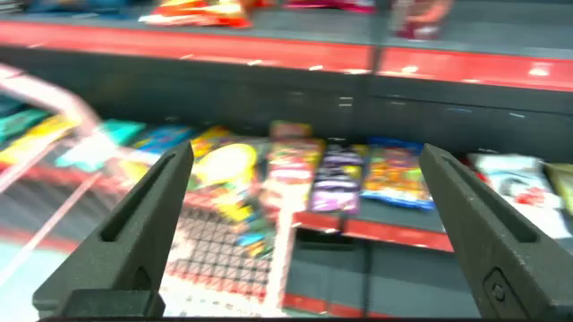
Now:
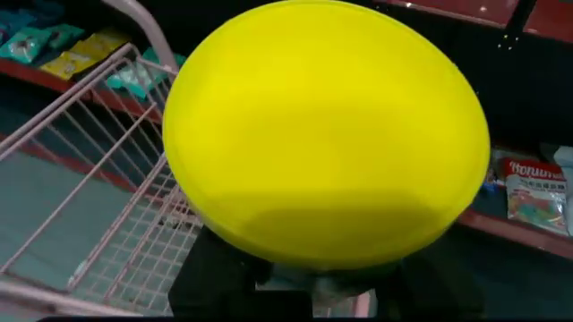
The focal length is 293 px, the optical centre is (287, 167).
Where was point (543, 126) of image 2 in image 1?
[478, 137]
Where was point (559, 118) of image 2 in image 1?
[489, 129]
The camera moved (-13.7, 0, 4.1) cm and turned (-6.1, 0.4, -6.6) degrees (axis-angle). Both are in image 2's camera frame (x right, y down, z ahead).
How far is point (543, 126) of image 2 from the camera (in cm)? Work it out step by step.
Same point in image 1: (478, 137)
Lens distortion: small
Corrected for the turn = (478, 137) rotated by (6.1, -0.4, 6.6) degrees = (481, 128)
Shift in x = 481 − 543 = -62 px
Pixels from centre = 481 − 287 = 194 px
Depth = (focal length × move right − pixels from centre × move ahead) / shift = (293 × (-13.7) − 194 × 4.1) / (-62) = (-4014.1 − 795.4) / (-62) = -4809.5 / (-62) = 77.6 cm
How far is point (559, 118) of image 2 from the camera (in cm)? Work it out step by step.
Same point in image 1: (489, 129)
Lens distortion: small
Corrected for the turn = (489, 129) rotated by (6.1, -0.4, 6.6) degrees = (494, 121)
Shift in x = 494 − 559 = -65 px
Pixels from centre = 494 − 287 = 207 px
Depth = (focal length × move right − pixels from centre × move ahead) / shift = (293 × (-13.7) − 207 × 4.1) / (-65) = (-4014.1 − 848.7) / (-65) = -4862.8 / (-65) = 74.8 cm
